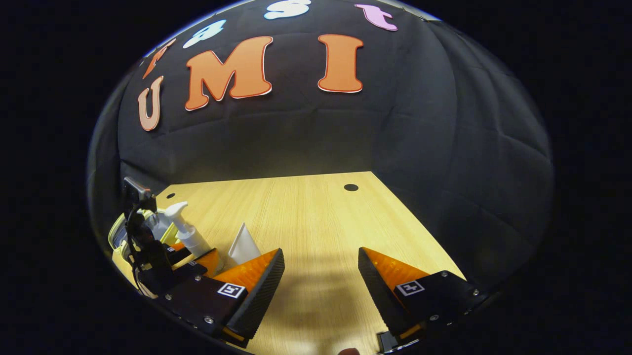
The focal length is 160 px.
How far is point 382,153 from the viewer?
658 millimetres

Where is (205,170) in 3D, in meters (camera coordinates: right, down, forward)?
(-0.521, -0.061, 0.610)

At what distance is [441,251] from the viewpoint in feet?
0.859

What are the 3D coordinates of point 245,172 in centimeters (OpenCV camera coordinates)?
(-31.3, -5.0, 64.6)

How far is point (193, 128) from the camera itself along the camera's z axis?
1.540 feet

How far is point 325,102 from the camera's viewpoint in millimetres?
499

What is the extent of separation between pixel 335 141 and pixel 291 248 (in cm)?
46.4

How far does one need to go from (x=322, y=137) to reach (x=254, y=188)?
1.162 ft

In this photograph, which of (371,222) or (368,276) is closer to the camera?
(368,276)

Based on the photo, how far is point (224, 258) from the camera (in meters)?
0.295

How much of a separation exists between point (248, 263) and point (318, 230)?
29.9 cm

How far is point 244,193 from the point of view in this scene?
57.3cm

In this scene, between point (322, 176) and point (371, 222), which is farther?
point (322, 176)

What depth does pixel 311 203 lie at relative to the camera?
507mm

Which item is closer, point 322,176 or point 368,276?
point 368,276

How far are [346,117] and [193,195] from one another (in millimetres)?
753

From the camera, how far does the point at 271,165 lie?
64.3 cm

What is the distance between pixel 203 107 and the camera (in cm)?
42.3

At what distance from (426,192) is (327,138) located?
0.531m

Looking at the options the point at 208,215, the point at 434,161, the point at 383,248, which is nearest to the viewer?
the point at 383,248

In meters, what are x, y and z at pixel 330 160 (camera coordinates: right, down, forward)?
(0.056, -0.104, 0.659)

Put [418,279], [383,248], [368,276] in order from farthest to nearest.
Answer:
[383,248], [368,276], [418,279]

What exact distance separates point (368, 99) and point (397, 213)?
469mm
